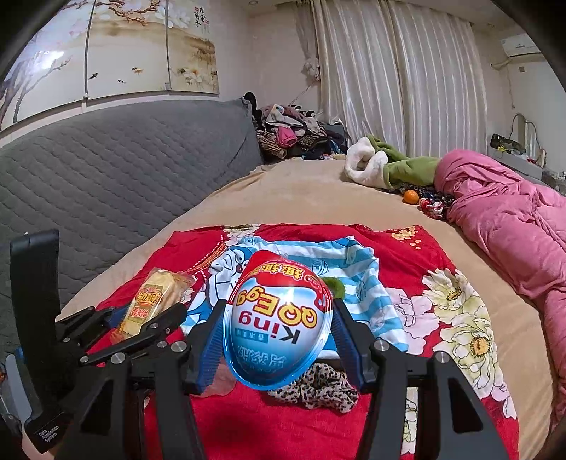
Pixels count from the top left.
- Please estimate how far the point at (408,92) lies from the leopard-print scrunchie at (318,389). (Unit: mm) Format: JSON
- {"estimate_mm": 2731}
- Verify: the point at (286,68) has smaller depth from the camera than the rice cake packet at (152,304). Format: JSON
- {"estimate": false}
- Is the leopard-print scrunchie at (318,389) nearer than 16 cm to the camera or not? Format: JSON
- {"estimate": false}
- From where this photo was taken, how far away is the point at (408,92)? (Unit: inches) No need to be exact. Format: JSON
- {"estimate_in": 65}
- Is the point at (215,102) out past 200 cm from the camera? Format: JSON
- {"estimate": false}
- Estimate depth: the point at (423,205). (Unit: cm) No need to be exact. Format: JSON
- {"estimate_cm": 67}
